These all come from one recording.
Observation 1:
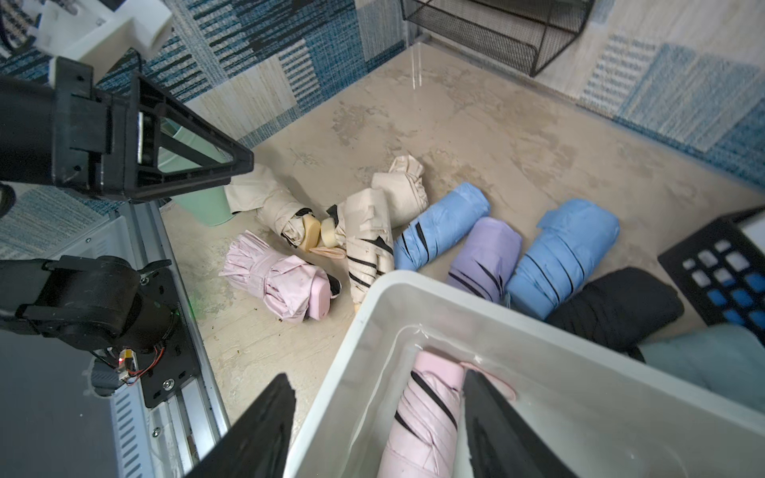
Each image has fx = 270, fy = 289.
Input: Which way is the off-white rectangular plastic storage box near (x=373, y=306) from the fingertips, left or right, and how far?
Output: 0.5 cm to the left.
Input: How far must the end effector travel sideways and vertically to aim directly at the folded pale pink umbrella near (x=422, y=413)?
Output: 4.3 cm to the right and 17.4 cm down.
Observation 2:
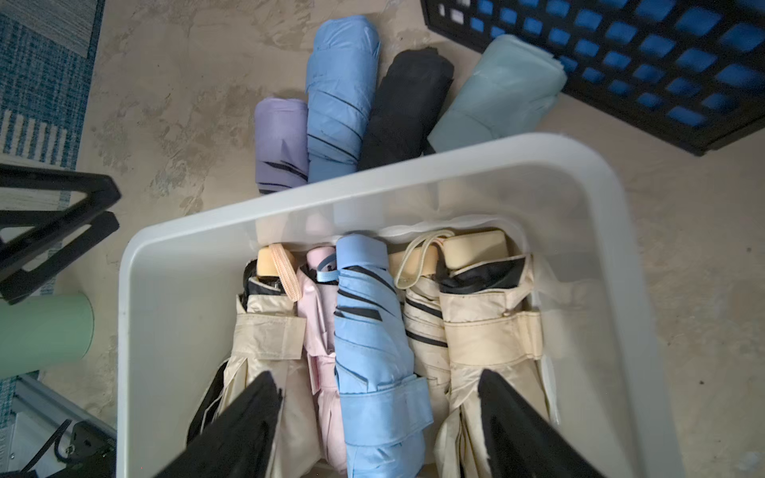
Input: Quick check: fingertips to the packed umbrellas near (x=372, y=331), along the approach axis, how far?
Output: 7.9 cm.
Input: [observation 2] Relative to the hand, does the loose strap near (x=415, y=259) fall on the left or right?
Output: Right.
